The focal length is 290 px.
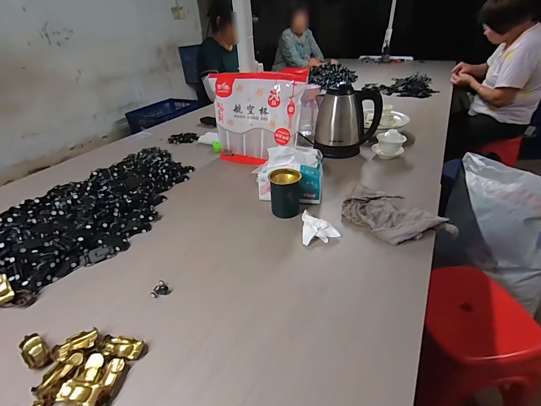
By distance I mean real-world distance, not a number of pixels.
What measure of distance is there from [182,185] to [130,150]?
43.8 cm

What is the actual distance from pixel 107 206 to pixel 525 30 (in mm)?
2069

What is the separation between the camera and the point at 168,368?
410 mm

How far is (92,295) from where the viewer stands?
531mm

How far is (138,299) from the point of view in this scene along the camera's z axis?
51.8 cm

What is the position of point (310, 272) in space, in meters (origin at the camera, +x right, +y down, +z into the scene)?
(0.077, 0.132, 0.548)

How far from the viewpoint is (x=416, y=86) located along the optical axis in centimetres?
167.2

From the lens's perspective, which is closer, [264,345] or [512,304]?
[264,345]

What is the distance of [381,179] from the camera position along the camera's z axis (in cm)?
82.5

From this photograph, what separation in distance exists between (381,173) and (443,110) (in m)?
0.755

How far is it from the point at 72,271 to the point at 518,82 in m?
2.085

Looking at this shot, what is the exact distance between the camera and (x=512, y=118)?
1.609 m

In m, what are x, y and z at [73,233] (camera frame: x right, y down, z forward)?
(-0.418, 0.065, 0.609)

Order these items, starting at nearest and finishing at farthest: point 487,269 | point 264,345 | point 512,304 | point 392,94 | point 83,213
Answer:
point 264,345 → point 83,213 → point 512,304 → point 487,269 → point 392,94

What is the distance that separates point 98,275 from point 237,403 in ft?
1.239

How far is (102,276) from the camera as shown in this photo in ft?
1.868

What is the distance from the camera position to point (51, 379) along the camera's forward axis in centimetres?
38.5

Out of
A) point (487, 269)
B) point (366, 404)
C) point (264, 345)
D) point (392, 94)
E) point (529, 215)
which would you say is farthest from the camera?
point (392, 94)

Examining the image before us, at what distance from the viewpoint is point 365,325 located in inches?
17.52

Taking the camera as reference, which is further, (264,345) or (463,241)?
(463,241)

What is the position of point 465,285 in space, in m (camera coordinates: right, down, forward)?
(0.546, 0.232, 0.802)

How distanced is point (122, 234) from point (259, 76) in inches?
22.28

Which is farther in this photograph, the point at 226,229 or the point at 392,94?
the point at 392,94
